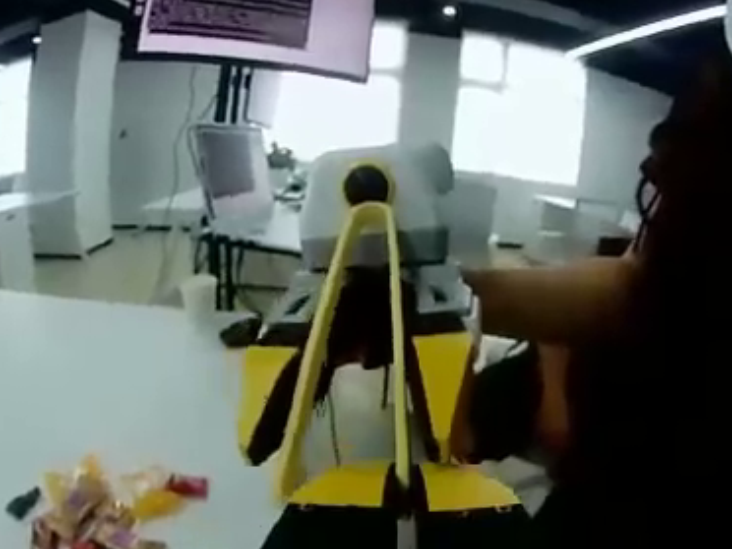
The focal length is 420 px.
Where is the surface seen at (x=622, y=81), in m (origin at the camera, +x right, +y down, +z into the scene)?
(3.119, -2.435, 4.031)

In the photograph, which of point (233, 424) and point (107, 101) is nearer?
point (233, 424)

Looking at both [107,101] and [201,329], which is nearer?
[201,329]

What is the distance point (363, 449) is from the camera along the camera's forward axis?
1.557ft

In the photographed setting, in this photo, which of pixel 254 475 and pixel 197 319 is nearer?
pixel 254 475

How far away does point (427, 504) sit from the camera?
0.279 feet

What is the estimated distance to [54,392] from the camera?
48.4cm

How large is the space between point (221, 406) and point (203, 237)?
462mm

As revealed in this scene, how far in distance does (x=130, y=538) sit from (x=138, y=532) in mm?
32

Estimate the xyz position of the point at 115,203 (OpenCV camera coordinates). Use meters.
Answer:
(-3.135, -0.878, 4.443)

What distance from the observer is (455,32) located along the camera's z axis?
3.984 m

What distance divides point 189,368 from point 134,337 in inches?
6.74

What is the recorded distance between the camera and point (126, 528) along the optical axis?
0.303 meters

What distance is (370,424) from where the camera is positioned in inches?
20.72

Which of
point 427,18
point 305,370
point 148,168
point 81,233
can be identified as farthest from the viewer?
point 148,168

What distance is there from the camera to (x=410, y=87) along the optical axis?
13.631 ft

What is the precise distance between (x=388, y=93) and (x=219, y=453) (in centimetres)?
432.7

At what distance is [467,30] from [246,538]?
15.954ft

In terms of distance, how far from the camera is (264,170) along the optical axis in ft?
3.634

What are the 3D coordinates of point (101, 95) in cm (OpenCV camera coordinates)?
(-288.7, -190.6, 350.5)

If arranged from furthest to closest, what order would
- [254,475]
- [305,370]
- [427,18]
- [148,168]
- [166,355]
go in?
1. [148,168]
2. [427,18]
3. [166,355]
4. [254,475]
5. [305,370]

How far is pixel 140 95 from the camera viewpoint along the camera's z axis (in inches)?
164.62

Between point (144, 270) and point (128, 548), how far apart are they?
11.521 feet
